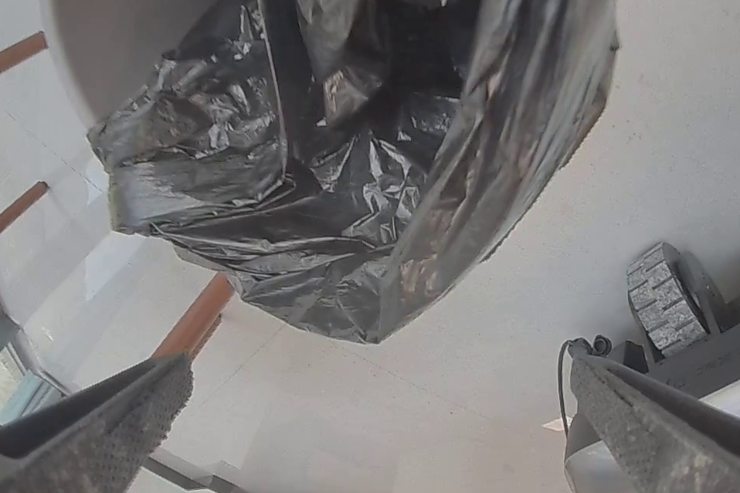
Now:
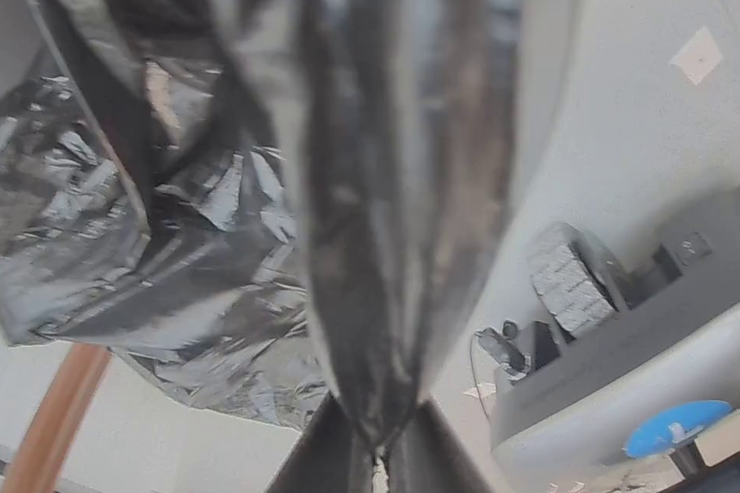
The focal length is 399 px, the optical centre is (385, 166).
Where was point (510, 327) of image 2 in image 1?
[602, 342]
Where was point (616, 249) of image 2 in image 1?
[716, 276]
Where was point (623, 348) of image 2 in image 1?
[709, 368]
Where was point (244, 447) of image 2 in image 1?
[320, 436]
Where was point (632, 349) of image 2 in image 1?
[718, 370]
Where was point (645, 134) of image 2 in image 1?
out of view
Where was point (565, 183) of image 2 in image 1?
[671, 203]
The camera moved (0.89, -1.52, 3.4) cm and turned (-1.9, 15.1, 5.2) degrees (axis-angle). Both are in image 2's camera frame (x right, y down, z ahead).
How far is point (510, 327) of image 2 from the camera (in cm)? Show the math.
In image 1: (602, 342)
Lens distortion: too large to triangulate
Depth ≈ 49.5 cm
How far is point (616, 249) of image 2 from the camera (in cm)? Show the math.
In image 1: (716, 276)
Lens distortion: too large to triangulate
Depth ≈ 47.9 cm
